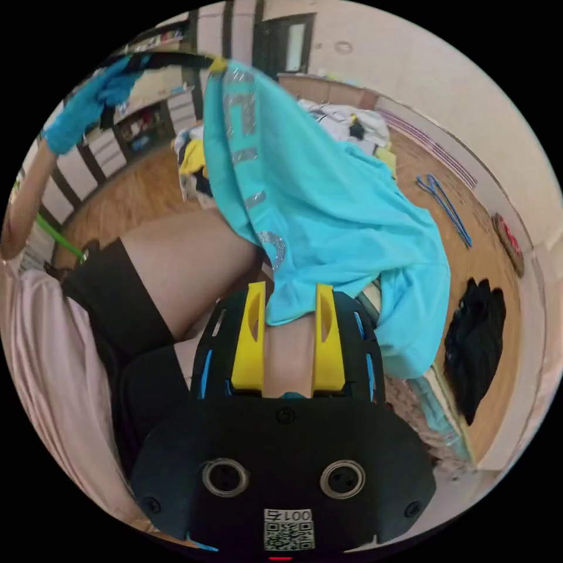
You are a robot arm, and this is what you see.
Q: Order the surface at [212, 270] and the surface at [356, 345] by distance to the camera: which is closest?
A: the surface at [356, 345]
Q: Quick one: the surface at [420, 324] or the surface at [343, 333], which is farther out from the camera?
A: the surface at [420, 324]
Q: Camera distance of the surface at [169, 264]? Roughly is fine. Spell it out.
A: two hundred two millimetres
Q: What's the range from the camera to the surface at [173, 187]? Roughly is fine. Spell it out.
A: one thousand two hundred fourteen millimetres
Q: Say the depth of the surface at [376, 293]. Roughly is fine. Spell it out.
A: two hundred seventy-three millimetres
